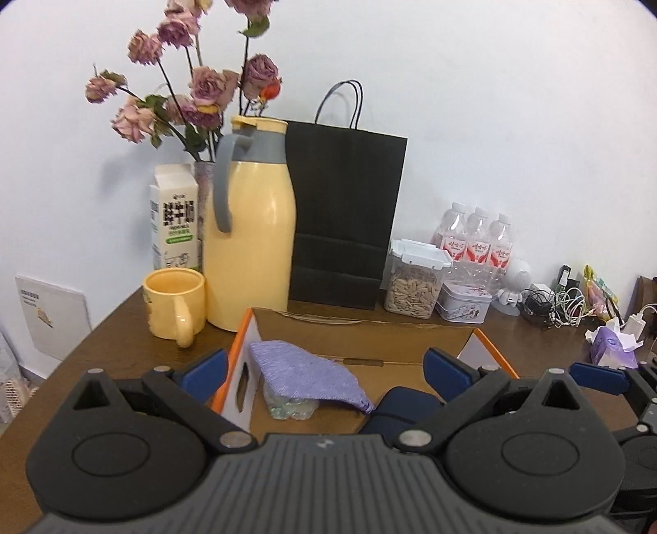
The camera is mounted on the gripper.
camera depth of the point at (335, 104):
56.5 cm
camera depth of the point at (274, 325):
40.0 cm
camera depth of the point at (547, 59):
48.5 cm
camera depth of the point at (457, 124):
57.3 cm
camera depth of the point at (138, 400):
8.0 cm
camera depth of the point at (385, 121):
57.8 cm
